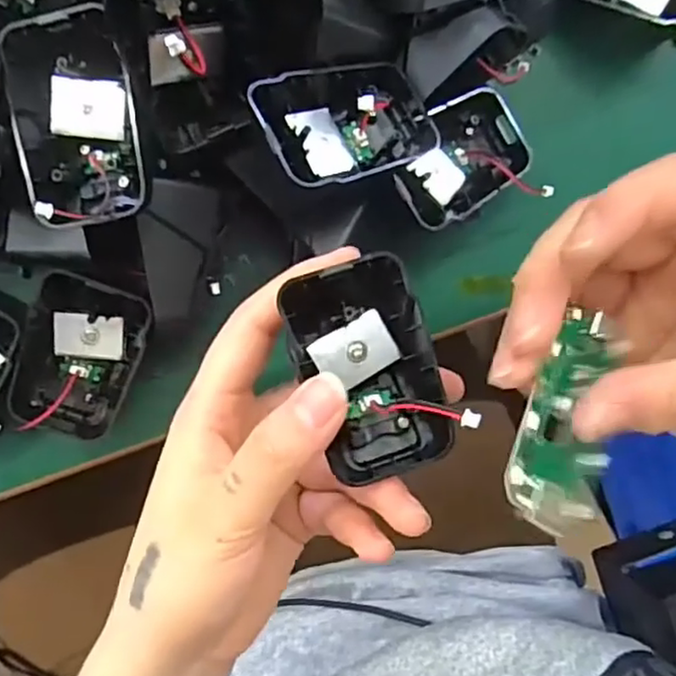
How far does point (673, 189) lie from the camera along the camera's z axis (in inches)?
6.42

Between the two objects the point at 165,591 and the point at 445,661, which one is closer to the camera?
the point at 165,591

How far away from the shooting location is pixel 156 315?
259 mm

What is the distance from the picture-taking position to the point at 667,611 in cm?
35.6

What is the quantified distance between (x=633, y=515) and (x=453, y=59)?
621 millimetres

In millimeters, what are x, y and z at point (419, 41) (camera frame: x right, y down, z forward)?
(32, -117, 262)

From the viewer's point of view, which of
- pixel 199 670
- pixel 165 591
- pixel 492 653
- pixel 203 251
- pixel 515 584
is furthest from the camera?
pixel 515 584

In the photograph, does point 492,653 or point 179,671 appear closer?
point 179,671

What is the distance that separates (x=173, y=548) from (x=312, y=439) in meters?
0.058

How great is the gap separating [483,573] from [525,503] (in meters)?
0.250

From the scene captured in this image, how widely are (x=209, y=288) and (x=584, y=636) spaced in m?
0.225

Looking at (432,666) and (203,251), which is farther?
(432,666)

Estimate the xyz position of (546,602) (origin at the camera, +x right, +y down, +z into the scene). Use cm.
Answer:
(12.8, 16.2, 40.6)

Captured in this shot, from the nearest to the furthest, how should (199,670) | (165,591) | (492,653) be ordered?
(165,591)
(199,670)
(492,653)

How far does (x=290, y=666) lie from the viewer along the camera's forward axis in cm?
35.5

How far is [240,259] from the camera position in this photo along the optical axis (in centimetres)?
30.4

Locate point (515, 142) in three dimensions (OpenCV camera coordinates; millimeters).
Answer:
(81, -89, 301)

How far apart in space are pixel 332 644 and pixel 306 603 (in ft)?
0.089

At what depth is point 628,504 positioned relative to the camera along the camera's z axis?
722 millimetres

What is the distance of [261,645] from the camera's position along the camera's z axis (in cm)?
36.6

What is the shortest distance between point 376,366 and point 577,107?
0.186 m

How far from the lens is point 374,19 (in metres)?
0.256

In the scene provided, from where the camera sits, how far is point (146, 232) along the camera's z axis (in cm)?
25.6
